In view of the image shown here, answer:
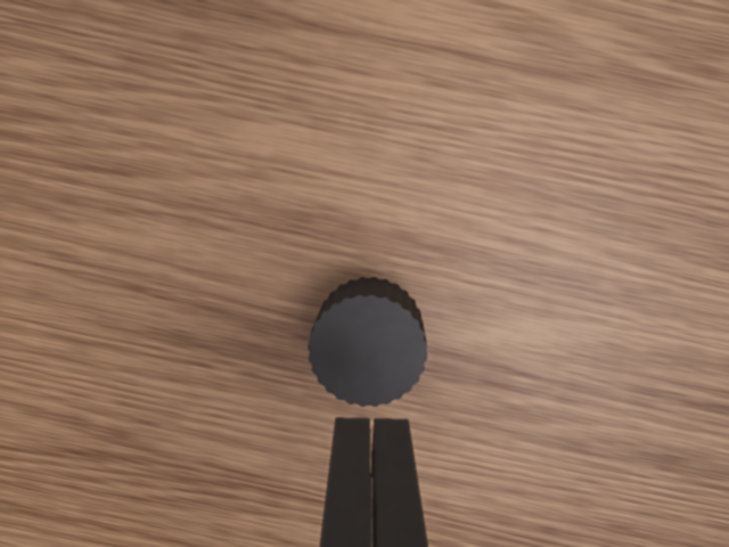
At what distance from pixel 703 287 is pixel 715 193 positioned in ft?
0.085

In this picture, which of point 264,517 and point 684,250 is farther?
point 264,517

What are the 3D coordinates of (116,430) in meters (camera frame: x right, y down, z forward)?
(-0.077, 0.049, 0.168)

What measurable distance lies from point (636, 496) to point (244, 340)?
0.423ft

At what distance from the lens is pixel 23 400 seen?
167 mm

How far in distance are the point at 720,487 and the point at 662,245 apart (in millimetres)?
79

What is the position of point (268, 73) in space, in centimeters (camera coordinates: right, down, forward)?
(-2.5, -5.2, 14.0)

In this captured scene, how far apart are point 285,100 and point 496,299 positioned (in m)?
0.079

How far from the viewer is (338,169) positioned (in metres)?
0.145

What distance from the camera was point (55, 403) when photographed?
0.167 meters

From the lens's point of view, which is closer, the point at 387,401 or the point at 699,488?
the point at 387,401

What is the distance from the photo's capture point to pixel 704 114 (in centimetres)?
13.7

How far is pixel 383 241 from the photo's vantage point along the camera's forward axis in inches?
5.88

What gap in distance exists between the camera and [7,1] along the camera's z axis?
138 millimetres

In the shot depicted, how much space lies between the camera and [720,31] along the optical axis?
0.132 m

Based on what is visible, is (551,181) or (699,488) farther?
(699,488)

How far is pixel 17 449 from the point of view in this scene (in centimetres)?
17.2

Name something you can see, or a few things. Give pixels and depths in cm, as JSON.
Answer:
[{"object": "cap", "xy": [368, 342], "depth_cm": 13.8}]
